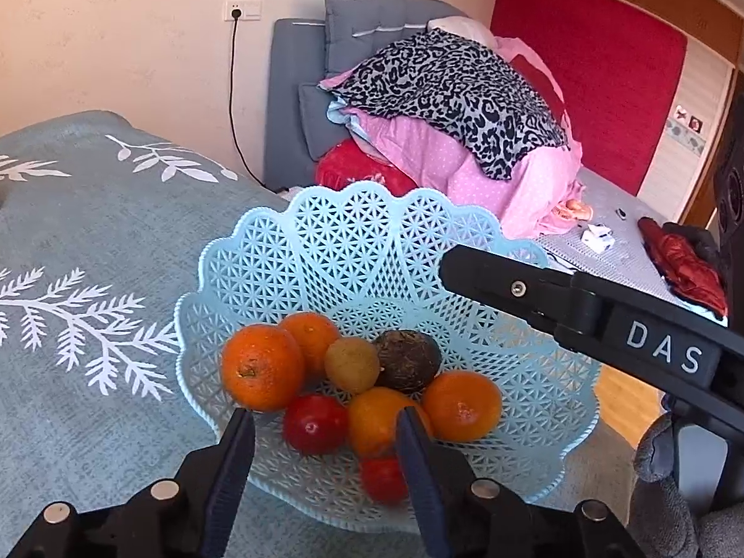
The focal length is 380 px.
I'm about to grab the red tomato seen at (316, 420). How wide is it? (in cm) ~2.8 cm
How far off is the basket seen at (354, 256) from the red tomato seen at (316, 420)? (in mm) ~133 mm
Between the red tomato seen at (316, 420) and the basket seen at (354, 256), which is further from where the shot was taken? The basket
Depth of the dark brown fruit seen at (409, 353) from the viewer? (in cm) ~18.3 cm
